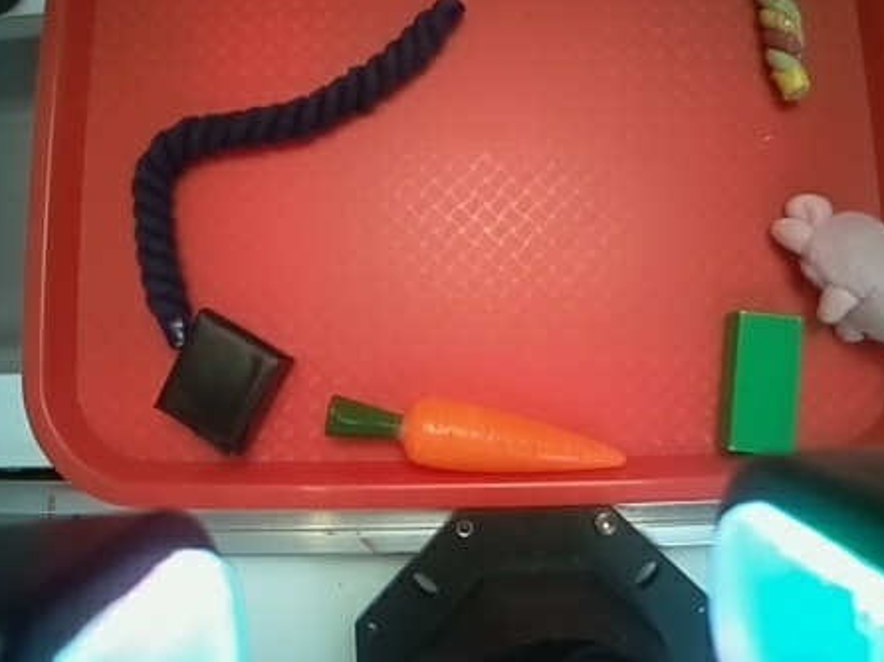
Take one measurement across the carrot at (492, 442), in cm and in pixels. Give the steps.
True size ~ 11.9 cm
Edges: (327, 413), (617, 465)
Size in pixels = sqrt((617 - 327)**2 + (465 - 413)**2) = 295 px
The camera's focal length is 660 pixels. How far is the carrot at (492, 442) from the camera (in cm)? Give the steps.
Depth = focal length * true size / size in pixels = 660 * 11.9 / 295 = 26.6 cm
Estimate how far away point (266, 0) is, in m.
0.28
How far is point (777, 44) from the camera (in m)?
0.28
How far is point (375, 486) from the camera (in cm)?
26.3
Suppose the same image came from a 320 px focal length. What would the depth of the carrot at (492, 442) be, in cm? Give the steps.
Depth = focal length * true size / size in pixels = 320 * 11.9 / 295 = 12.9 cm
